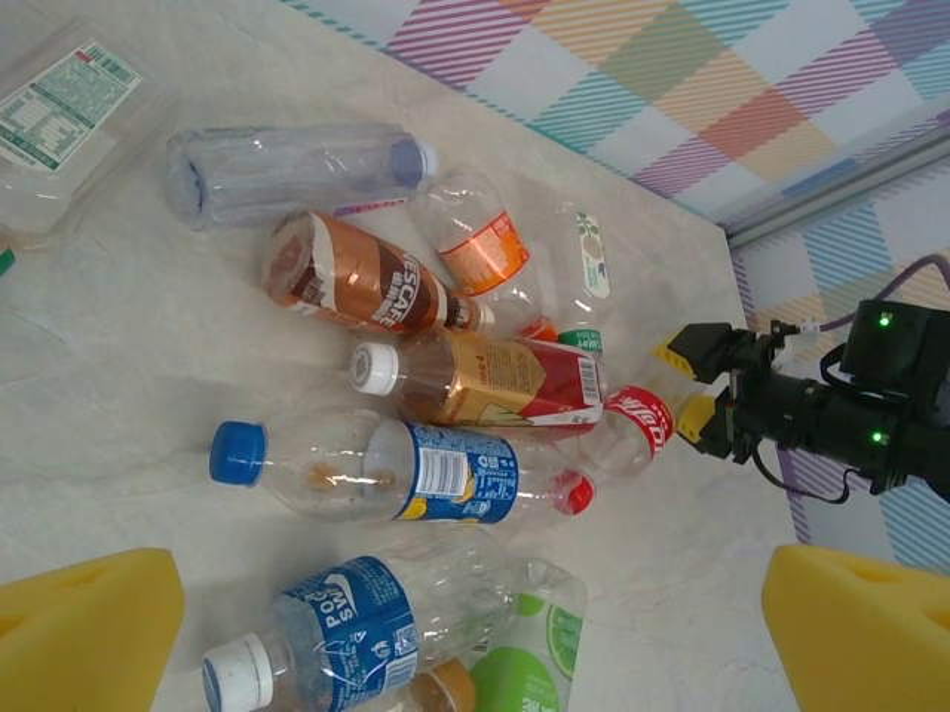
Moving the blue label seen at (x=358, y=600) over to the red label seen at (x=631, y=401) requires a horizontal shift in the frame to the right.
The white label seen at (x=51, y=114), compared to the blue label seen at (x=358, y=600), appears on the left side in the image.
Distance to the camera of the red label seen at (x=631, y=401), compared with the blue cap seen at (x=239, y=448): farther.
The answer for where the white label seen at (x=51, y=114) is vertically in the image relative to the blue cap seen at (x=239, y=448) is up.
